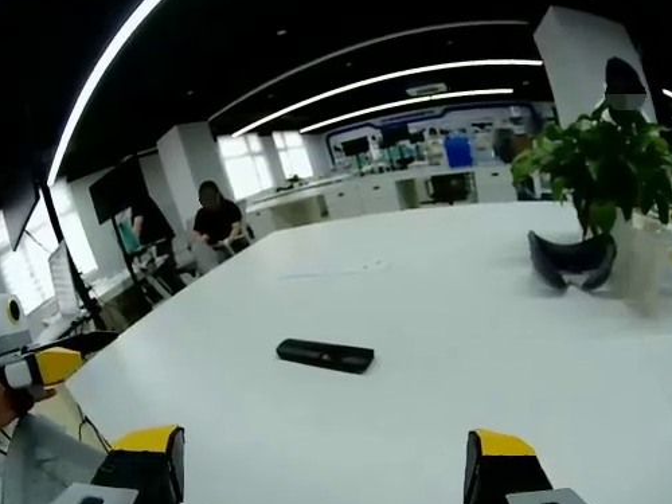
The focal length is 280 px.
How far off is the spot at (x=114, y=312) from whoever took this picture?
176.3 centimeters
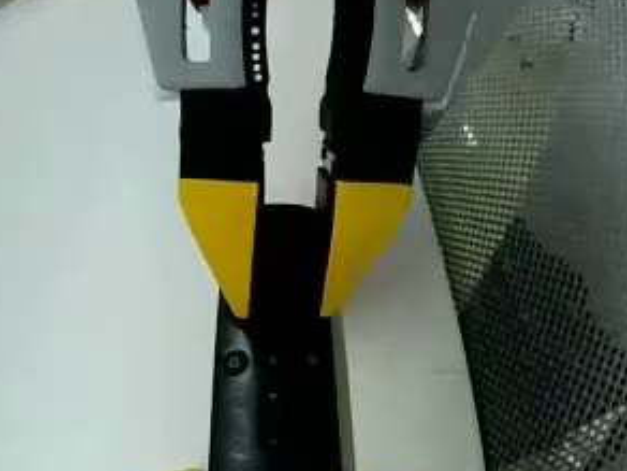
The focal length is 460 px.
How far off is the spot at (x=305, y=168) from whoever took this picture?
21.1 centimeters
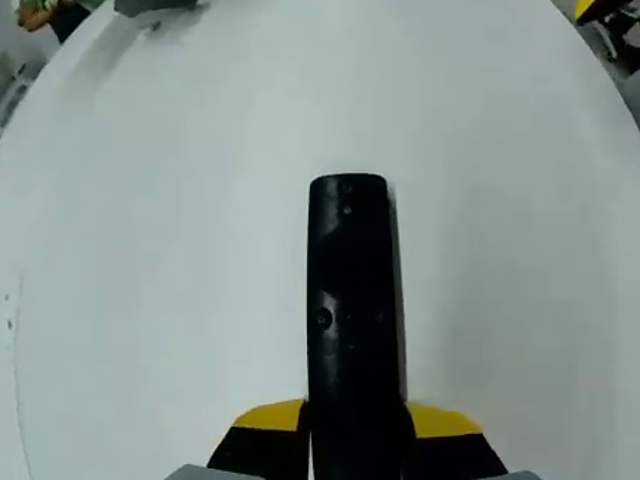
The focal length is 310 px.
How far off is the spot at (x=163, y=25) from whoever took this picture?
28.4 centimeters
